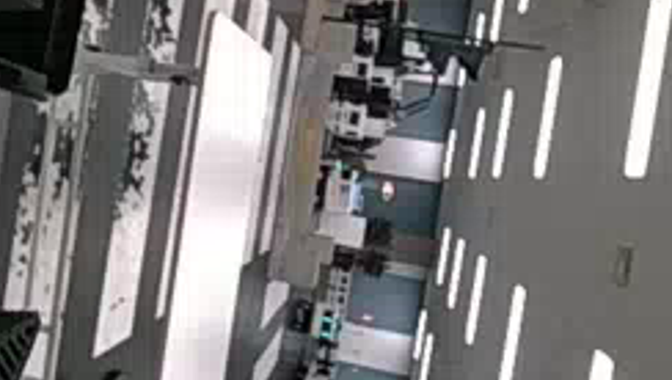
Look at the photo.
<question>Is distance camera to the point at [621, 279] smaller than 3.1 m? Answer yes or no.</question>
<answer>No</answer>
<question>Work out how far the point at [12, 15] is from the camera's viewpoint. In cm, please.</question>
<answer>Approximately 37.9 cm</answer>
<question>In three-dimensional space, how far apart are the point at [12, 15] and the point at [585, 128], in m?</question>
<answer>Approximately 5.652 m</answer>
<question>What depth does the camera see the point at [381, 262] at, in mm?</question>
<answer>Approximately 13356 mm</answer>
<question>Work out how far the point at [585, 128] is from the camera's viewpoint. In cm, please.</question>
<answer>Approximately 549.9 cm</answer>
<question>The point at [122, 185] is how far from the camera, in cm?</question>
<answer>Approximately 255.4 cm</answer>
